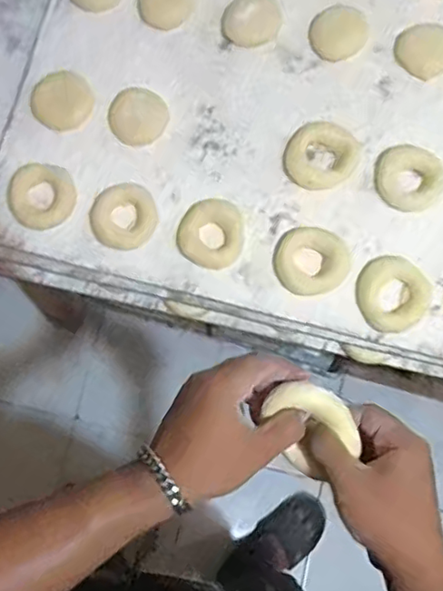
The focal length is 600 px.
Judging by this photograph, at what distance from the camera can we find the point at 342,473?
421 millimetres

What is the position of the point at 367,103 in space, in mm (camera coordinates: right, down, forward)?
(156, -209, 726)

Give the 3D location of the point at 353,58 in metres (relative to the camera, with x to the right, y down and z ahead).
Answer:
(0.144, -0.262, 0.744)

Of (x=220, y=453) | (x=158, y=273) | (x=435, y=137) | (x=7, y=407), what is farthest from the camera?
(x=7, y=407)

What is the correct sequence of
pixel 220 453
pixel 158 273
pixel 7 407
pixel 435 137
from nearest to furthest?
pixel 220 453 < pixel 158 273 < pixel 435 137 < pixel 7 407

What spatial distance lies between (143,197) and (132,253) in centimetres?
6.3

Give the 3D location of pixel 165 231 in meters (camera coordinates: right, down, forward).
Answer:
(-0.062, -0.066, 0.655)

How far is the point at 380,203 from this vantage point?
0.697m

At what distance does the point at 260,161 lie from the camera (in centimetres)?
69.8

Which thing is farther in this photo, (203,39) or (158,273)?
(203,39)

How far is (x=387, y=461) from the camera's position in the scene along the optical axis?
0.427 m

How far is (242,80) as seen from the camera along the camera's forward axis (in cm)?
72.3

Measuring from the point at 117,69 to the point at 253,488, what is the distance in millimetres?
1023

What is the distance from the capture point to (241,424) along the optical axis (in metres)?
0.420

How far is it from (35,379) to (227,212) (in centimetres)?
90.8

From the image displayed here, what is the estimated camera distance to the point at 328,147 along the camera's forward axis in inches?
27.89

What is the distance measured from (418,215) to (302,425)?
352 millimetres

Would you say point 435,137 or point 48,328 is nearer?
point 435,137

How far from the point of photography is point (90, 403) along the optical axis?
1432 millimetres

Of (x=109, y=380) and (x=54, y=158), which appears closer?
(x=54, y=158)

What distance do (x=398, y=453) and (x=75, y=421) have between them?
111.9 centimetres

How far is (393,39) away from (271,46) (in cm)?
13.7

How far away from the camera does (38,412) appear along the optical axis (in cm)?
140.1
